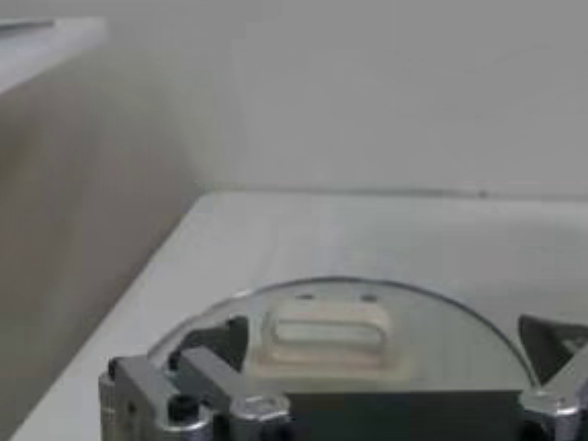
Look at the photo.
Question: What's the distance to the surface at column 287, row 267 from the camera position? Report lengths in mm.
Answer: 631 mm

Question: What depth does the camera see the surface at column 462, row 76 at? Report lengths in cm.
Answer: 68.4 cm

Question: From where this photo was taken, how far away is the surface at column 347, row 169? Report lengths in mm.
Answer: 758 mm

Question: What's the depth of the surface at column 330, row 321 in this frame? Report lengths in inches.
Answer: 17.3 in

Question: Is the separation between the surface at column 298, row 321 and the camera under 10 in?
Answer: no

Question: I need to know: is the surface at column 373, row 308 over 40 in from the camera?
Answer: no

